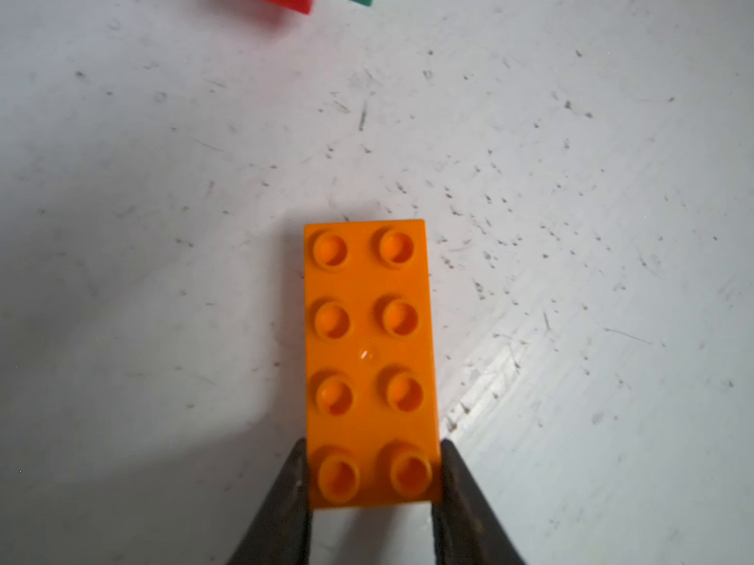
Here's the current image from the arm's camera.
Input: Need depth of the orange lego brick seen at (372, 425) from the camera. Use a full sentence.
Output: Measured from the camera, the orange lego brick seen at (372, 425) is 8.3 centimeters away.
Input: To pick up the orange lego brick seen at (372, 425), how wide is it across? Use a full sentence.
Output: The real-world width of the orange lego brick seen at (372, 425) is close to 3.1 centimeters.
